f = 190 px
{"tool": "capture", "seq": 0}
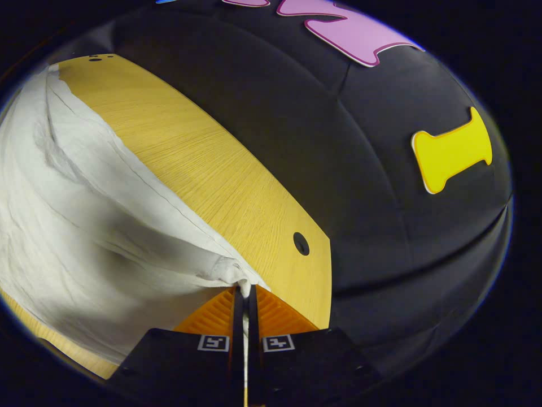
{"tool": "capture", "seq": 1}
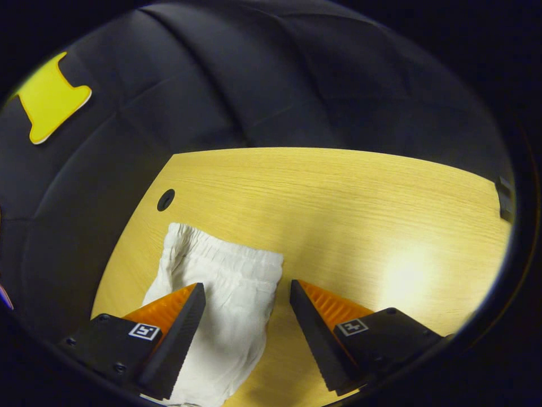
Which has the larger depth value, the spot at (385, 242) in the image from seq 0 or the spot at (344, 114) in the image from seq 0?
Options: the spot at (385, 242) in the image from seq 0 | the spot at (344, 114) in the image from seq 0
the spot at (385, 242) in the image from seq 0

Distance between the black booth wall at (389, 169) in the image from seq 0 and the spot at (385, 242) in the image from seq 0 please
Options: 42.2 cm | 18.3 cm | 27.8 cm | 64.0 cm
27.8 cm

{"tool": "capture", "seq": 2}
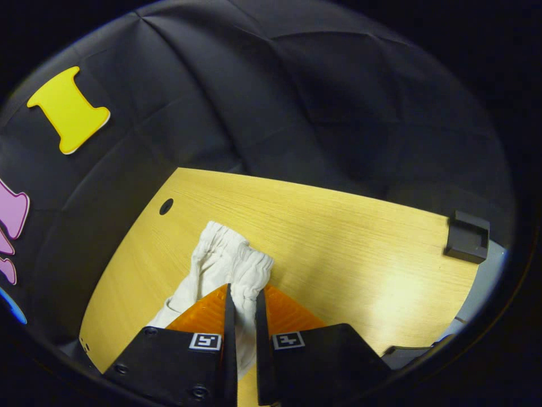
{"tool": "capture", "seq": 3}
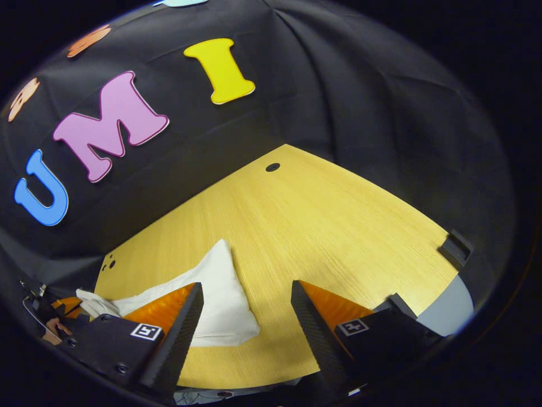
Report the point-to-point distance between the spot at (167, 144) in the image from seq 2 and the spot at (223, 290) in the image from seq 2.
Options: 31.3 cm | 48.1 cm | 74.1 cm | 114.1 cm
48.1 cm

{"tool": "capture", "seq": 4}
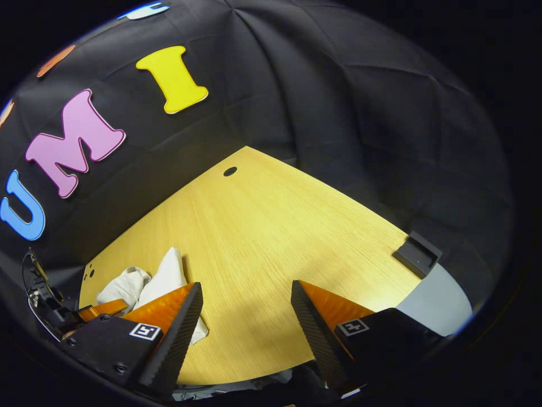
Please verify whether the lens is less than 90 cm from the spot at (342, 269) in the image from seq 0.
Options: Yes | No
Yes

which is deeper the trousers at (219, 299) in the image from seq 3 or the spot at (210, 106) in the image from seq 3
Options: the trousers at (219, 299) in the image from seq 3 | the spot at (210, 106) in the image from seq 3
the spot at (210, 106) in the image from seq 3

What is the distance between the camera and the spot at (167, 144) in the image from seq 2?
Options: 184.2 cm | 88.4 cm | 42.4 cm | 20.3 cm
42.4 cm

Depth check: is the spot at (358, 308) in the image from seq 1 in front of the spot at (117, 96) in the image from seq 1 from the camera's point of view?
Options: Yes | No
Yes

